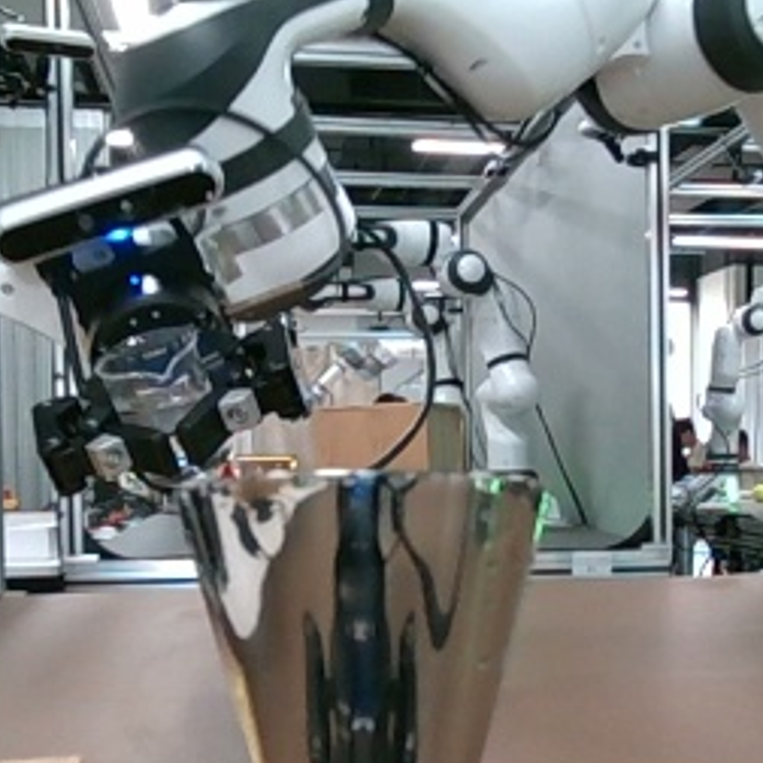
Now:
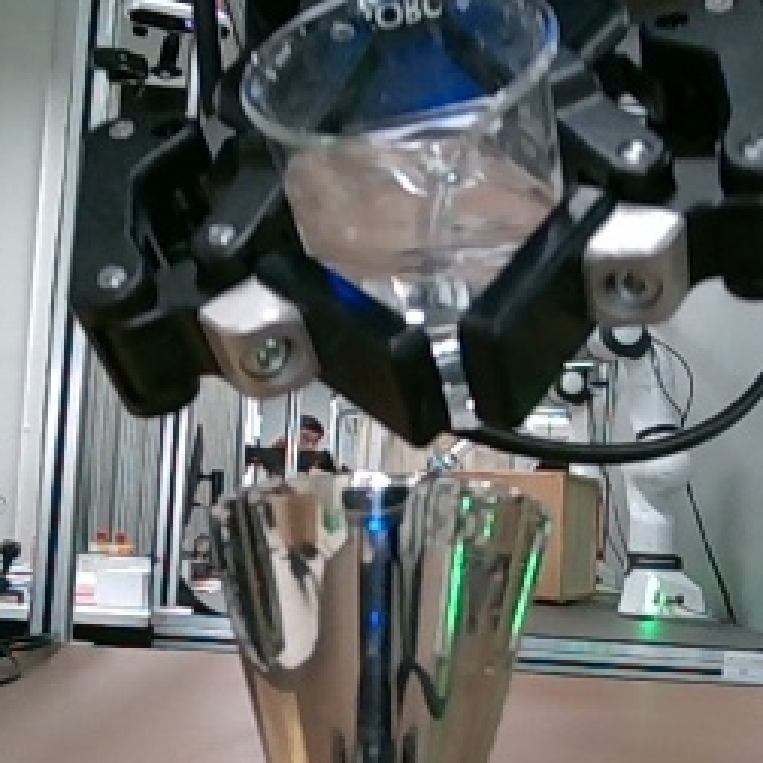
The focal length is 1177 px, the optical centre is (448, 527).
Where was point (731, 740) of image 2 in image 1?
[557, 621]
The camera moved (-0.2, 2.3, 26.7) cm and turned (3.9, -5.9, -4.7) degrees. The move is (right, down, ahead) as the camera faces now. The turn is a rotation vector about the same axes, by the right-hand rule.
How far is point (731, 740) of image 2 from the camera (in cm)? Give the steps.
Same point in image 1: (557, 621)
Lens distortion: small
Corrected for the turn = (557, 621) rotated by (-3.9, 5.9, 4.7) degrees = (671, 718)
Shift in x = 671 − 731 = -60 px
Pixels from centre = 671 − 448 = 223 px
Depth = (focal length × move right − pixels from centre × move ahead) / shift = (1177 × (-0.2) − 223 × 26.7) / (-60) = (-235.4 − 5954.1) / (-60) = -6189.5 / (-60) = 103.2 cm
